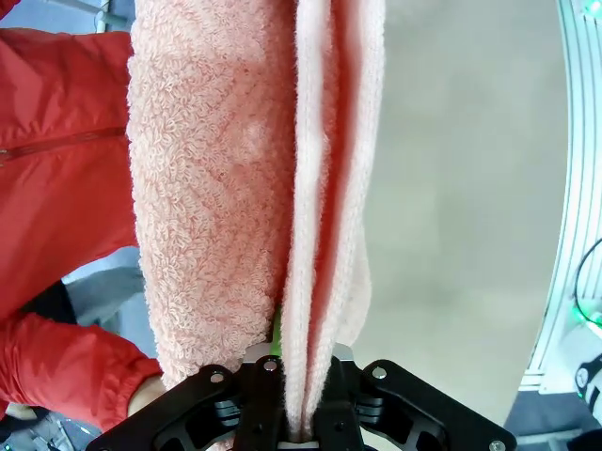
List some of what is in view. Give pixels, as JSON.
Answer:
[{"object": "towel", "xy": [282, 215]}]

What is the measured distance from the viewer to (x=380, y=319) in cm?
50.9

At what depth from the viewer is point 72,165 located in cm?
35.8

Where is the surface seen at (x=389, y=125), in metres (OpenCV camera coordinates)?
(0.123, -0.145, 0.444)

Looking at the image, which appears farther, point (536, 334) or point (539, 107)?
point (536, 334)

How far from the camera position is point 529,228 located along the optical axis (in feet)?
1.384

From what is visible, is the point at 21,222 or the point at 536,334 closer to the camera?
the point at 21,222

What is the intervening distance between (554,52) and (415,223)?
1.146ft

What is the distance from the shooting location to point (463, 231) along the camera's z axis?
450 mm

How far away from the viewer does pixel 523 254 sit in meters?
0.431

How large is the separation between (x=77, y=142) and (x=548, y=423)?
2475 millimetres

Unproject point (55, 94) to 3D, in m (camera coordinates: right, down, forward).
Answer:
(-0.288, -0.161, 0.305)

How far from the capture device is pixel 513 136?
402mm

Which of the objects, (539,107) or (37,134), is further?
(539,107)

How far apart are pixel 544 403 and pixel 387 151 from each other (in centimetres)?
197.0

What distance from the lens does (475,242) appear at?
0.448 m

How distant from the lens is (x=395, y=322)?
504mm

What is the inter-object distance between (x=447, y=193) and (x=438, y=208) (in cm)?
2.4
